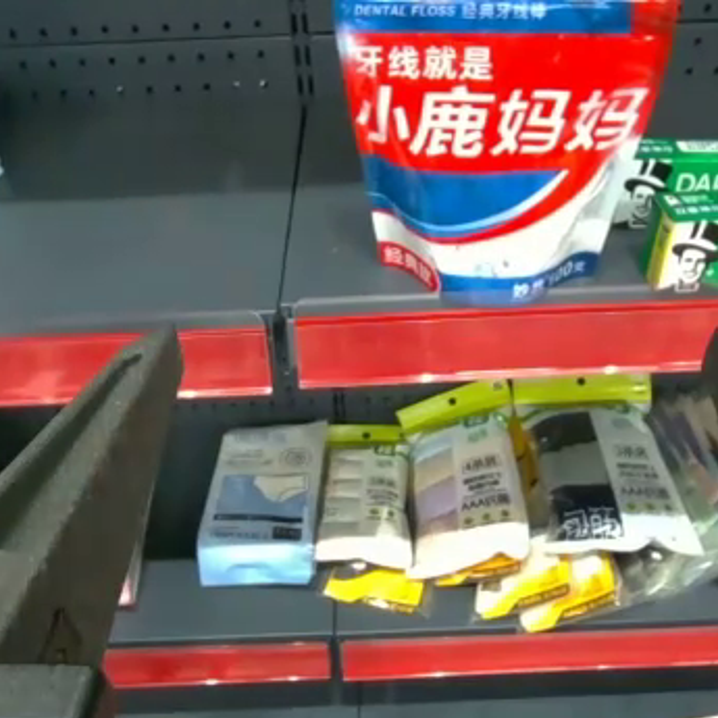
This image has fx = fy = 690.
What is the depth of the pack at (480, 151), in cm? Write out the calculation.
Actual size: about 13.2 cm
Opposite edges: (359, 151), (633, 151)
Size in pixels = 633 - 359 = 274 px
Distance = focal length * actual size / size in pixels = 690 * 13.2 / 274 = 33.2 cm
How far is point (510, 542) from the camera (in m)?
0.674
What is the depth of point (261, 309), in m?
0.376
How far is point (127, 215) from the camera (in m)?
0.461
